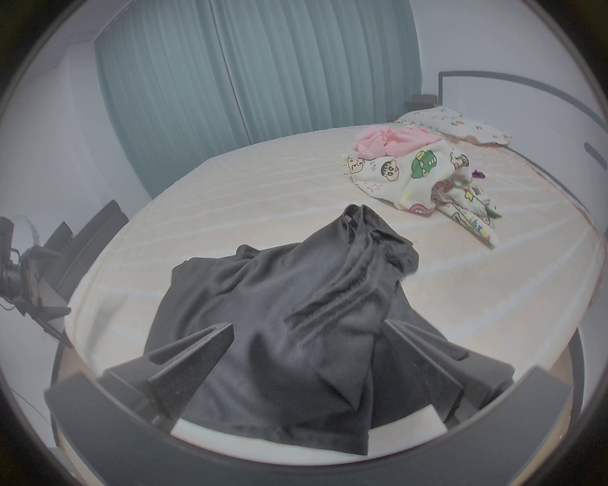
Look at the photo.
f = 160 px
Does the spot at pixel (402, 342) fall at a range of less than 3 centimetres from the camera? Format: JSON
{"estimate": false}
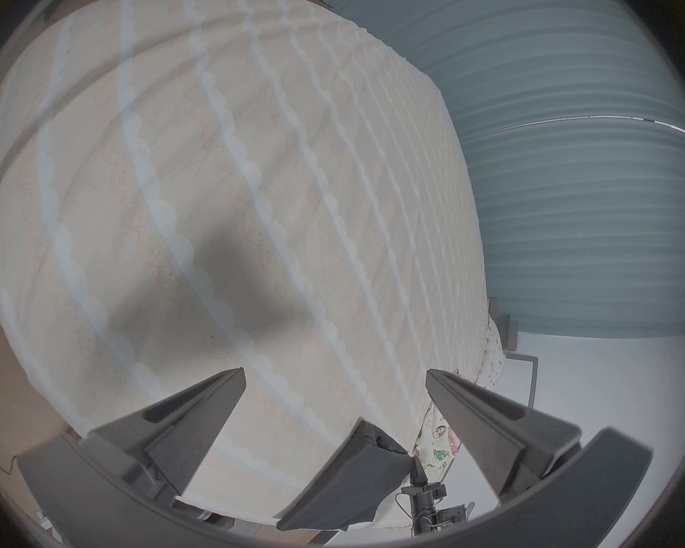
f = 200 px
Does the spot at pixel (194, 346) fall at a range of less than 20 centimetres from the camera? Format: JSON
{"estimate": true}
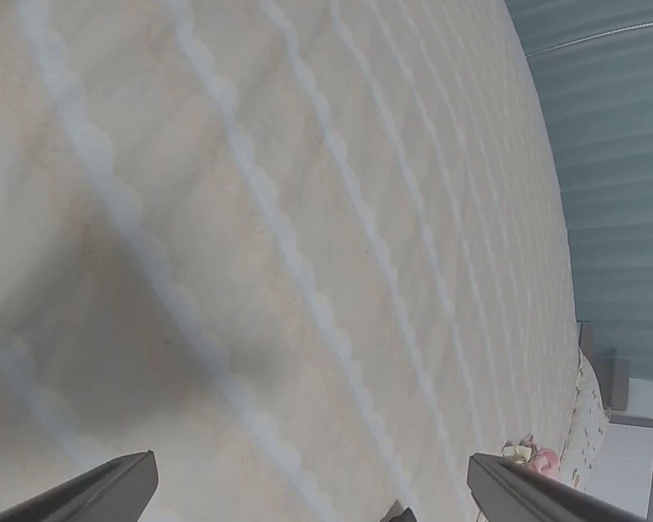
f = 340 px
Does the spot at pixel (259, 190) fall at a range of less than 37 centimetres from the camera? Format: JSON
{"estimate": true}
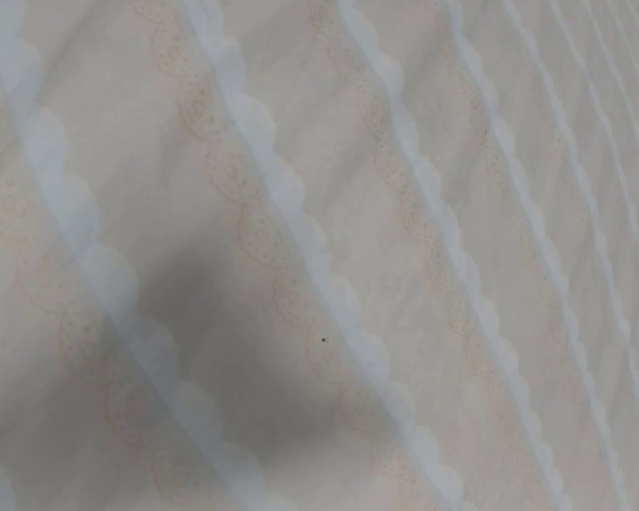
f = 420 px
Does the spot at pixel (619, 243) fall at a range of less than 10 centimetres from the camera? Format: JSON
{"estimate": false}
